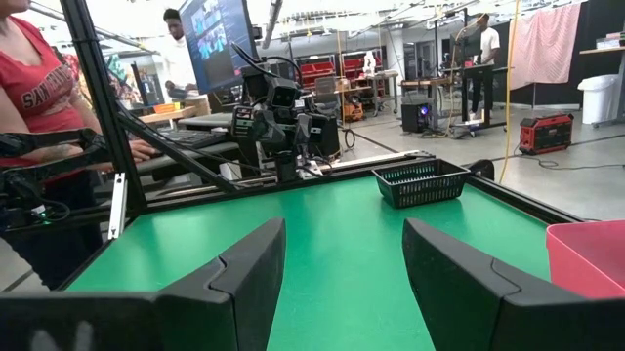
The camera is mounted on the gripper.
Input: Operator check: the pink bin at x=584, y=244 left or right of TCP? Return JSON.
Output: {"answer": "right"}
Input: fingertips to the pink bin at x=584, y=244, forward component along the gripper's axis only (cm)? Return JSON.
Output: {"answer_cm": 19.3}
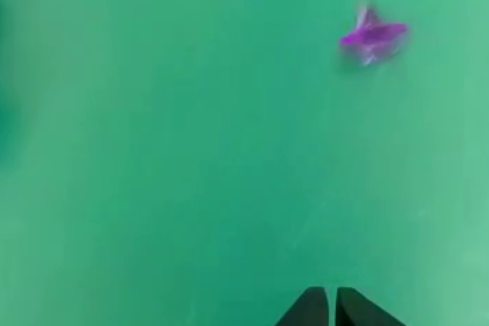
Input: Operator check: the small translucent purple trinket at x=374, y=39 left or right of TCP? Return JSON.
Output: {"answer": "right"}
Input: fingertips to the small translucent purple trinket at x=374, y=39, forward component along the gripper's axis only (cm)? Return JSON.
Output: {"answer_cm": 8.2}
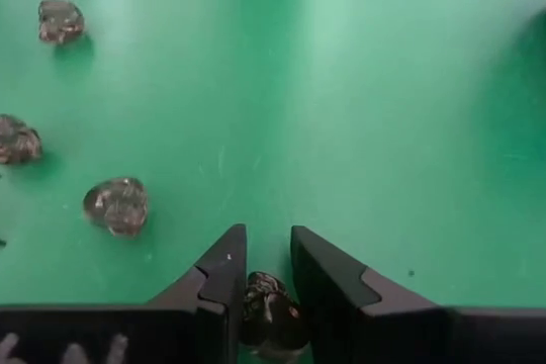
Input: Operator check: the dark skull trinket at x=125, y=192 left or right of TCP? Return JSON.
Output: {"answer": "left"}
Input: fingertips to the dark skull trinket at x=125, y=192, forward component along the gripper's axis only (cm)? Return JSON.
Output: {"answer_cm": 0.5}
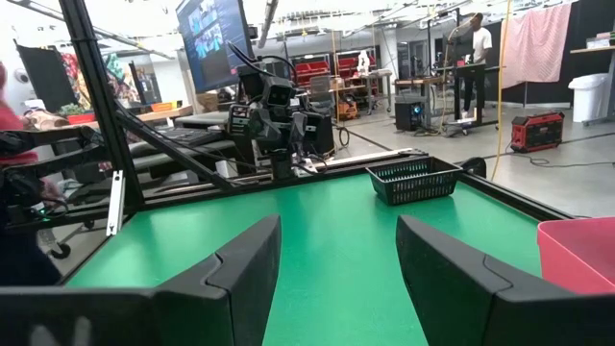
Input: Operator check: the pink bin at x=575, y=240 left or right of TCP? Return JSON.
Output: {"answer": "right"}
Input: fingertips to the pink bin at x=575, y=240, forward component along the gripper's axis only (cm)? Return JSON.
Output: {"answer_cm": 19.3}
